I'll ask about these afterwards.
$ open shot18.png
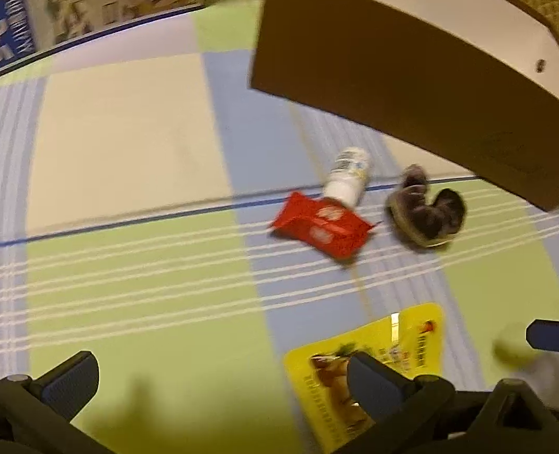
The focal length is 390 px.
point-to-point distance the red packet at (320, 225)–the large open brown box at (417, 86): 14 cm
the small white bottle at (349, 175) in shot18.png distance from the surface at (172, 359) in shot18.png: 17 cm
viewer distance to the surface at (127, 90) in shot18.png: 30 cm
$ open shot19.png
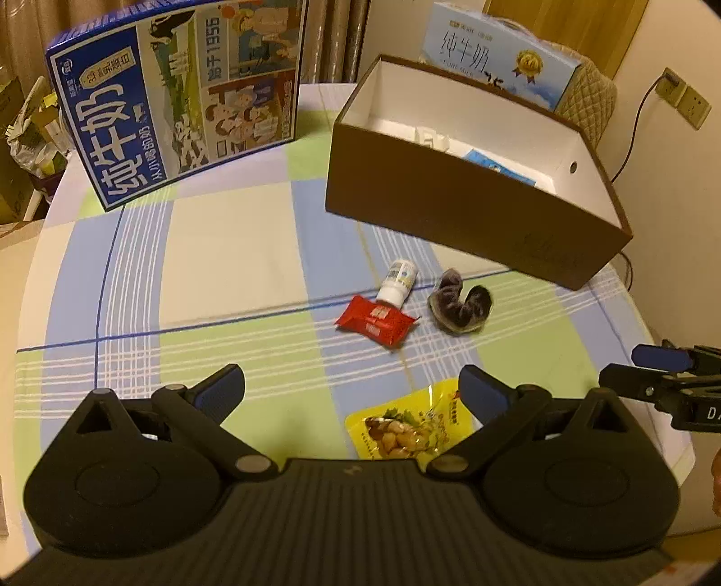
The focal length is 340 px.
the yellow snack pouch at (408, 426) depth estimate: 25 cm
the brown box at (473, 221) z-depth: 32 cm
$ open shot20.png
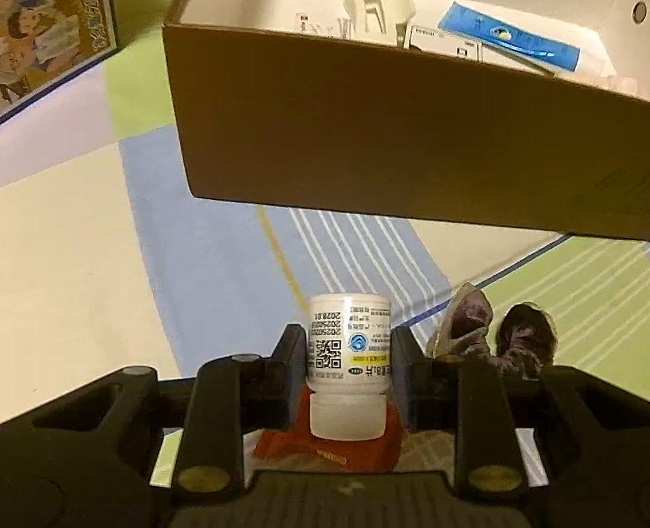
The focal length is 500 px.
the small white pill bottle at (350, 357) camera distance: 14 cm
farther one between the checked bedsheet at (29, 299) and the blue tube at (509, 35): The blue tube
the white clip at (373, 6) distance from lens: 33 cm
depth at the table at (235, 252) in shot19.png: 33 cm
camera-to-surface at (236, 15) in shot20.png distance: 32 cm
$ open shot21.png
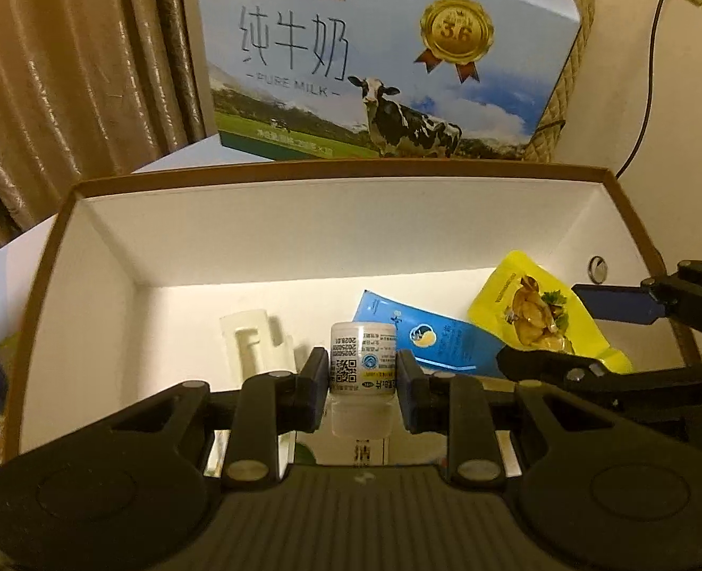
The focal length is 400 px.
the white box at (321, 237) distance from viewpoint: 25 cm
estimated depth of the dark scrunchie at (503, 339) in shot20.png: 23 cm
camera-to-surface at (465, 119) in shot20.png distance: 20 cm
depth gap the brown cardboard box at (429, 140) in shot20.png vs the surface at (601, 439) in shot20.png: 15 cm
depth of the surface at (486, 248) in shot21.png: 28 cm
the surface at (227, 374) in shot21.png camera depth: 25 cm
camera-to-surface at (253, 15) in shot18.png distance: 39 cm
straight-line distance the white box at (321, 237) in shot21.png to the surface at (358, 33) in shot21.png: 14 cm
